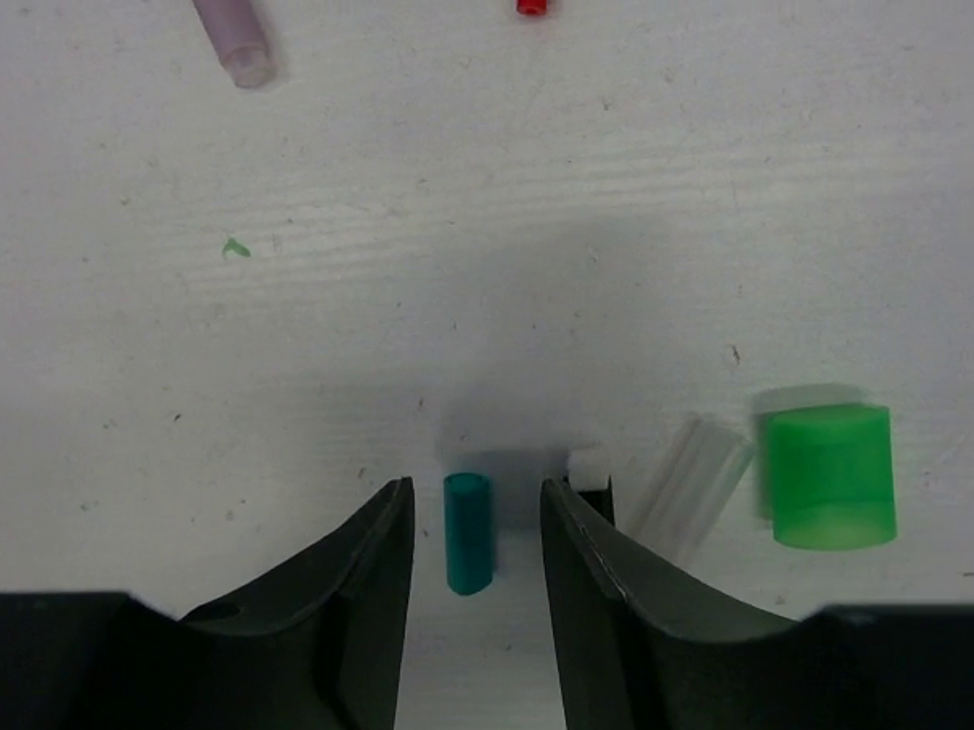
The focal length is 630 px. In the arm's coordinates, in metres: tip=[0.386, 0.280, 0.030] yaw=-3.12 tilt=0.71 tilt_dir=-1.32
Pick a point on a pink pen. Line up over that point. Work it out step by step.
Pink pen: pixel (232, 24)
Where the gripper would land: (490, 450)
Gap right in the image ≈ -0.061 m
Gap up in the image ≈ 0.104 m
Image right, in the arm's axes = (cos(yaw), sin(yaw)) = (cos(-3.12), sin(-3.12)) = (-1.000, -0.022)
Image up, in the arm's axes = (-sin(yaw), cos(yaw)) = (0.022, -1.000)
Move = gap right × image right + gap up × image up = -0.061 × (-1.000, -0.022) + 0.104 × (0.022, -1.000) = (0.063, -0.103) m
Goal = tip + move = (0.386, 0.280) + (0.063, -0.103) = (0.449, 0.177) m
Distance to move = √(0.063² + (-0.103)²) = 0.121 m
Lined up before the move (within 0.02 m)? 0.121 ≥ 0.02, so no
